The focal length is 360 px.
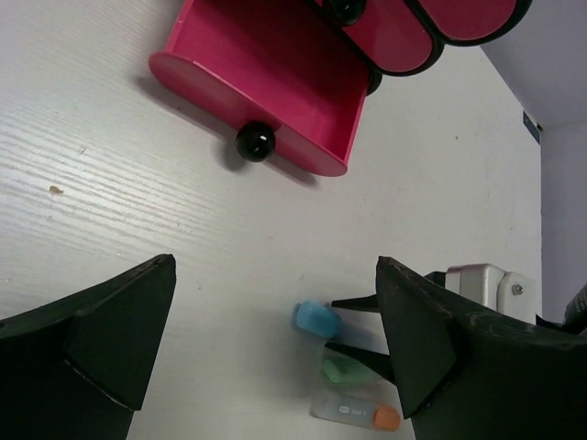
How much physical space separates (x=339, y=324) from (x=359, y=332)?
0.04 metres

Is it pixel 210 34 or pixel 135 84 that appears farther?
pixel 210 34

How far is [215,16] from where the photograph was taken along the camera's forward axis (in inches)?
11.02

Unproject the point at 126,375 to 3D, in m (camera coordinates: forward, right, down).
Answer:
(0.106, -0.048, 0.045)

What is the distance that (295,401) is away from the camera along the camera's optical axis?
0.31 metres

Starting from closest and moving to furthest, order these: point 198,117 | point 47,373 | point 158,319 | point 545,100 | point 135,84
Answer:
point 47,373
point 158,319
point 135,84
point 198,117
point 545,100

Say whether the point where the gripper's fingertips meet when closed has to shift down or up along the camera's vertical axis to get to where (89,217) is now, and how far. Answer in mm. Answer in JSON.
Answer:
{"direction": "up", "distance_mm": 20}

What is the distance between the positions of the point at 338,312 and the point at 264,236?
0.11m

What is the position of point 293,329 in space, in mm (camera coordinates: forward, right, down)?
(311, 6, 92)

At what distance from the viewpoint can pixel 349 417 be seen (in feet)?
1.08

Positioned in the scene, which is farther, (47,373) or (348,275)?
(348,275)

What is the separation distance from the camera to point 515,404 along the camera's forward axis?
0.199 ft

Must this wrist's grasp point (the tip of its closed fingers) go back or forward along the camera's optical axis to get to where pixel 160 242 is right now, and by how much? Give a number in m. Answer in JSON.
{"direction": "forward", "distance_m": 0.097}

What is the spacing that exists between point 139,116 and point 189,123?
0.04 m

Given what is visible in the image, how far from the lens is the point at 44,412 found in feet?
0.24

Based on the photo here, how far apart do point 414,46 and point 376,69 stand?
0.04m

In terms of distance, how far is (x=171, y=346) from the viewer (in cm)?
24.4

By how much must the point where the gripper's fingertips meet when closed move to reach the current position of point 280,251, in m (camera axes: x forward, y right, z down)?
(0.161, 0.000, 0.007)

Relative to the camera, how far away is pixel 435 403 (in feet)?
0.29

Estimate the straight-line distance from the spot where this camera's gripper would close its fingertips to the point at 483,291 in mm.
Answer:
112

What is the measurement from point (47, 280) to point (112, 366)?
138mm

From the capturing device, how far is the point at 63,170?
0.21 meters

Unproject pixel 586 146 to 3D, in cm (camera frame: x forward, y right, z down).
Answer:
(79.8, 67.2, -17.3)

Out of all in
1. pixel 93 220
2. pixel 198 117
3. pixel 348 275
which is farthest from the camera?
pixel 348 275

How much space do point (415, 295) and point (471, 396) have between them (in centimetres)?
3.4

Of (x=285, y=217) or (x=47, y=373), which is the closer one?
(x=47, y=373)

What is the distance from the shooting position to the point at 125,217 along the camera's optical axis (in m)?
0.23
